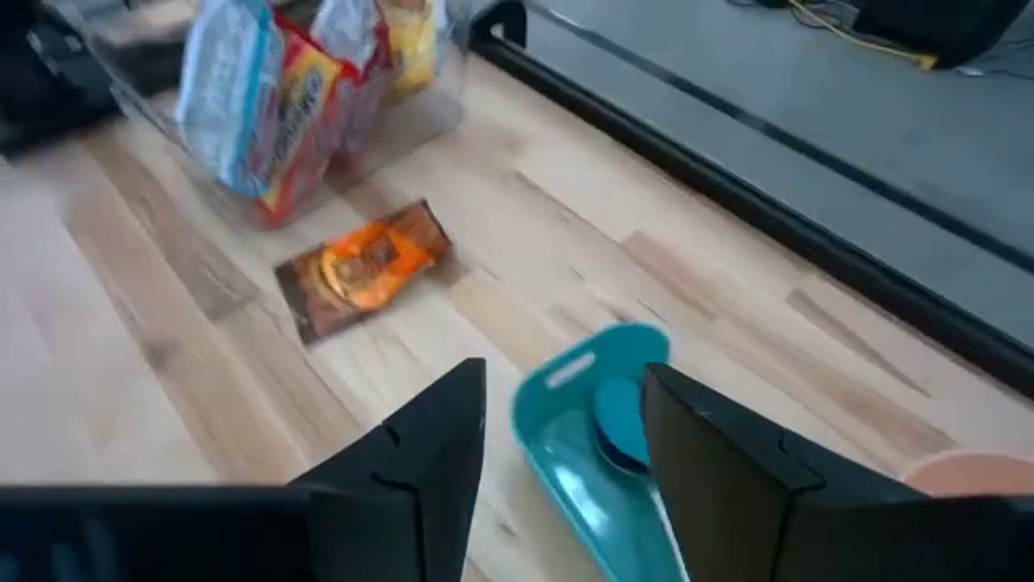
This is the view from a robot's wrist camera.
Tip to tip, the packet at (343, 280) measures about 0.119 metres.
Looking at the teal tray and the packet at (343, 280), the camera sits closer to the teal tray.
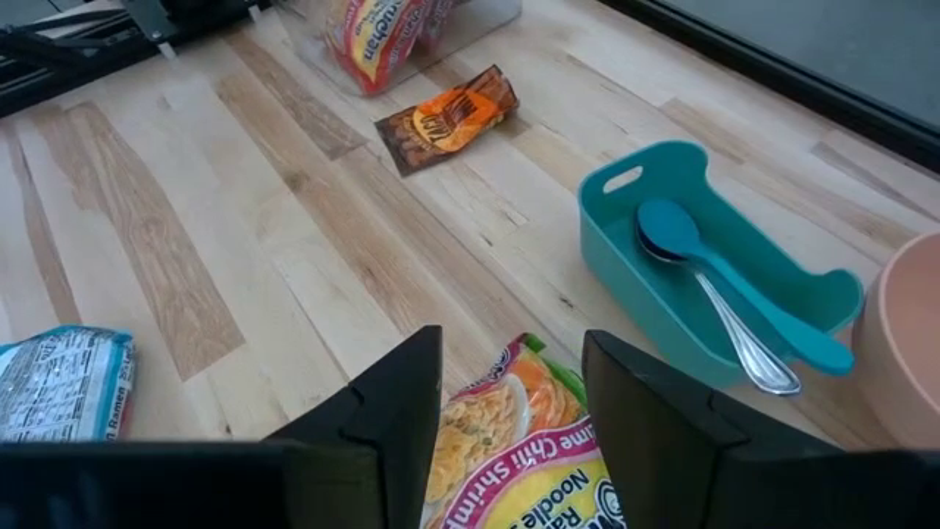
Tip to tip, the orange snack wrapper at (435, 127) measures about 0.120 metres.
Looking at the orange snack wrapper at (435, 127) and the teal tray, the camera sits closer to the teal tray.
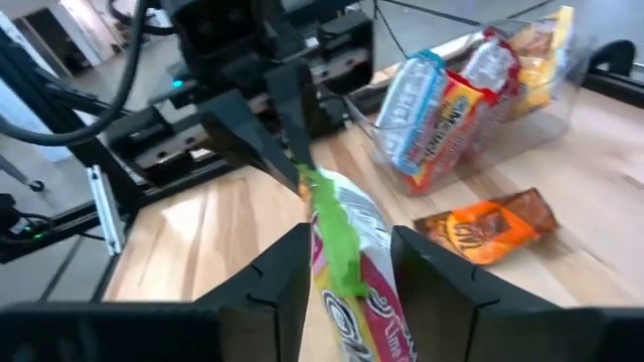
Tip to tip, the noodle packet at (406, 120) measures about 0.126 metres.
